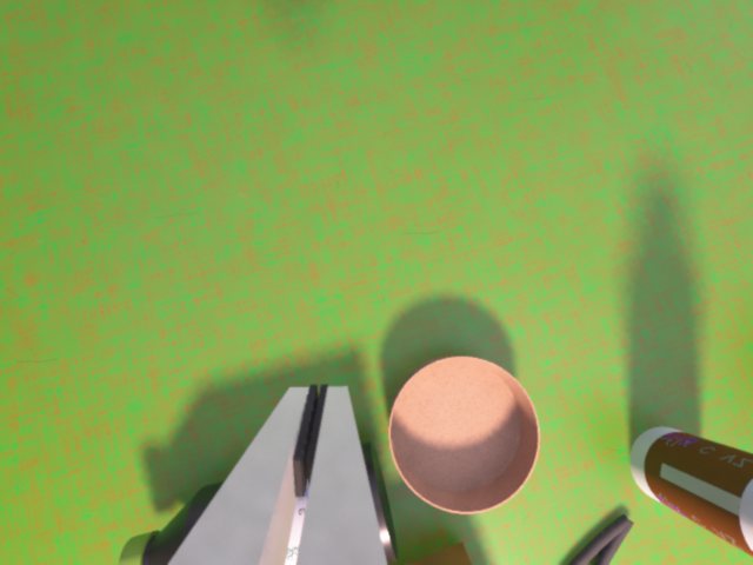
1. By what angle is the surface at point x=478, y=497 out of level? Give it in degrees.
Approx. 88°.
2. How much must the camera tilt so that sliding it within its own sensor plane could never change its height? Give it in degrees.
Approx. 8°.
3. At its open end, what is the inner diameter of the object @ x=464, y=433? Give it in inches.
Approx. 4 inches.
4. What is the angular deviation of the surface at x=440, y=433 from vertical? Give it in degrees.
Approx. 90°.
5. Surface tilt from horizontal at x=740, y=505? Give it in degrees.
Approx. 89°.
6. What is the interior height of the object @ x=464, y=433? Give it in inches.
Approx. 1 inch.
